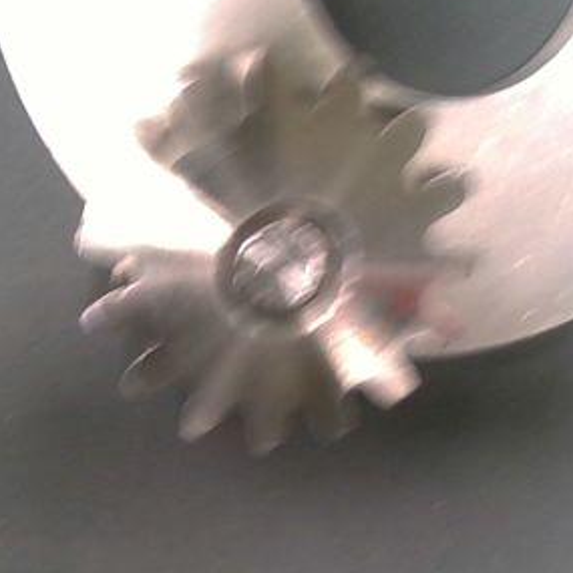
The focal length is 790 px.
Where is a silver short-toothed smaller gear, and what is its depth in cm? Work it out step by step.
Pixel: (296, 316)
Edge pixels: (242, 412), (343, 73)
Span in the image = √((343 - 242)² + (412 - 73)²) = 354 px
Physical span ≈ 4.4 cm
Distance from the camera = focal length · physical span / span in the image = 790 · 4.4 / 354 = 9.8 cm
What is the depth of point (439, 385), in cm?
15.5
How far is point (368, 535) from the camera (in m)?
0.169
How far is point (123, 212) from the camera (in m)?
0.097
